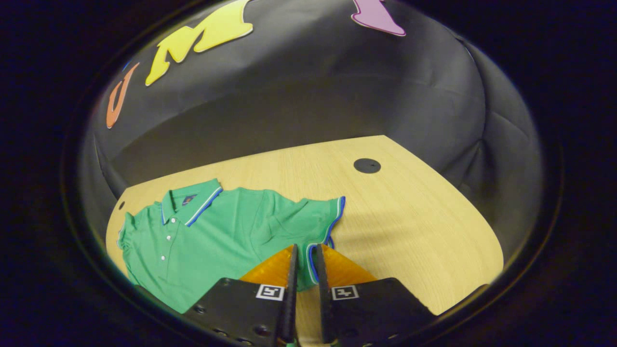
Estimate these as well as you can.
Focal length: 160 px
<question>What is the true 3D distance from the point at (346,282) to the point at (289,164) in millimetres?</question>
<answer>Approximately 273 millimeters</answer>
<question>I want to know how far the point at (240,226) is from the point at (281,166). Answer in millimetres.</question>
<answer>Approximately 170 millimeters</answer>
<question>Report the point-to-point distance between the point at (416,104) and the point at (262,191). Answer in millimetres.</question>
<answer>Approximately 425 millimeters</answer>
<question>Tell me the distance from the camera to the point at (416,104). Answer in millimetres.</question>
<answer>Approximately 277 millimeters</answer>
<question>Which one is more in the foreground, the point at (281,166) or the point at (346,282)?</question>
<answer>The point at (346,282)</answer>
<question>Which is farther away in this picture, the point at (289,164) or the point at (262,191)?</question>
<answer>The point at (289,164)</answer>
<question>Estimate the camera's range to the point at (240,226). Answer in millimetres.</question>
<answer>Approximately 184 millimeters</answer>
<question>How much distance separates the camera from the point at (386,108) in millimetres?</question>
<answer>Approximately 307 millimeters</answer>
